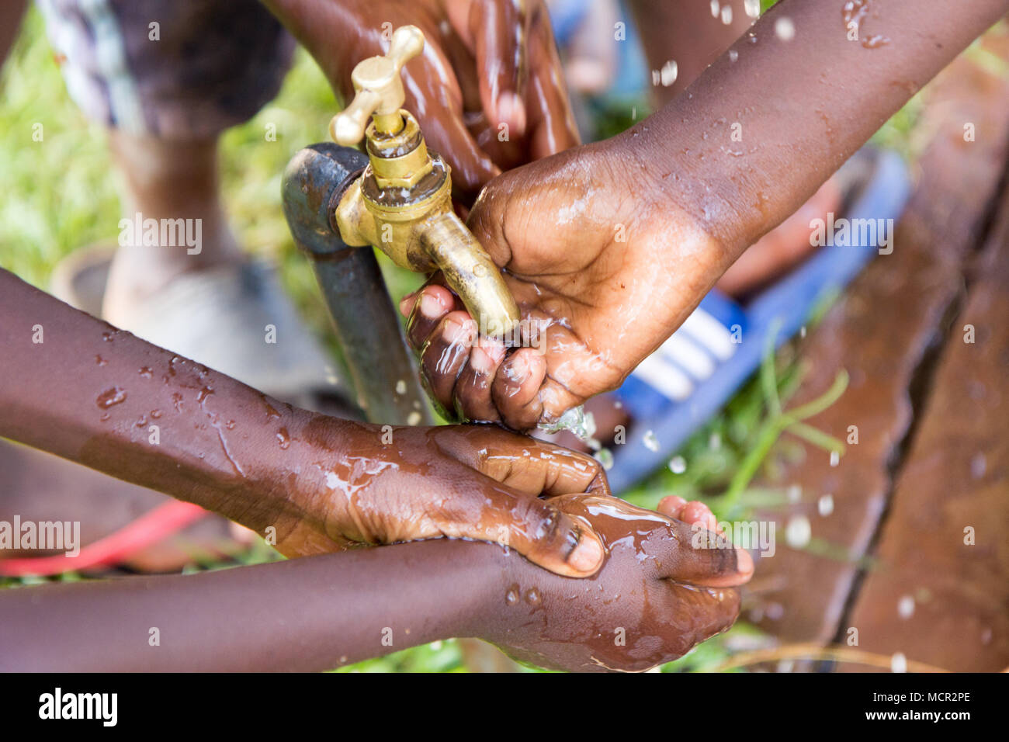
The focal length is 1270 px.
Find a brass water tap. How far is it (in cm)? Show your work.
Pixel: (410, 190)
Endpoints: (356, 69), (483, 332)
Span in pixels = √((483 − 356)² + (332 − 69)²) = 292 px
Actual span ≈ 10.3 cm
Distance = focal length × actual span ÷ span in pixels = 1270 × 10.3 ÷ 292 = 44.8 cm
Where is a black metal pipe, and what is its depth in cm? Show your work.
Pixel: (352, 287)
Endpoints: (303, 150), (400, 424)
Span in pixels = √((400 − 303)² + (424 − 150)²) = 291 px
Actual span ≈ 12.0 cm
Distance = focal length × actual span ÷ span in pixels = 1270 × 12.0 ÷ 291 = 52.4 cm
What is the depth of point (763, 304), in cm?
74.7
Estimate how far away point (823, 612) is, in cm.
66.3
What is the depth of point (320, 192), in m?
0.481
